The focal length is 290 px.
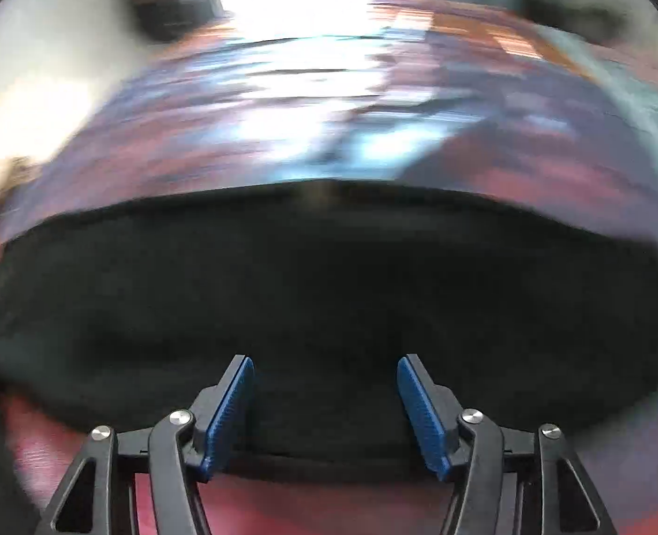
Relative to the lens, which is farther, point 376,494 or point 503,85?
point 503,85

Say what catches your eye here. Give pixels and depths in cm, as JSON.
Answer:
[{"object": "pants", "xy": [321, 293], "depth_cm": 15.4}]

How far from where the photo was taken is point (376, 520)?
0.306 feet

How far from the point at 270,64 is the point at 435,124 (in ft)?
0.887

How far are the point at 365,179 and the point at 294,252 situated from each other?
0.251 ft

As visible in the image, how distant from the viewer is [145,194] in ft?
0.729

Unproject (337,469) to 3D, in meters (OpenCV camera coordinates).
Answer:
(0.004, 0.092, 0.108)

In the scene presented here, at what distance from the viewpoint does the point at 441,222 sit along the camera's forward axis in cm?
17.2

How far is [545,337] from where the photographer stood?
5.05 inches

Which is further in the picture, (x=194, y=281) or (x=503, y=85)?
(x=503, y=85)

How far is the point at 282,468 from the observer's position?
0.110m

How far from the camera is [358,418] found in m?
0.120

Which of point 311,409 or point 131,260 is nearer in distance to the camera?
point 311,409

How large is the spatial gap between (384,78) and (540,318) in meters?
0.297

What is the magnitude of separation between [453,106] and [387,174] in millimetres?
143

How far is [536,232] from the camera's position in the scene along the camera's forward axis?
16.4 centimetres

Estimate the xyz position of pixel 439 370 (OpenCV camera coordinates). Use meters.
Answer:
(0.055, 0.050, 0.128)

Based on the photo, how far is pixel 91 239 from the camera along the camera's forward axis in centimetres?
19.2
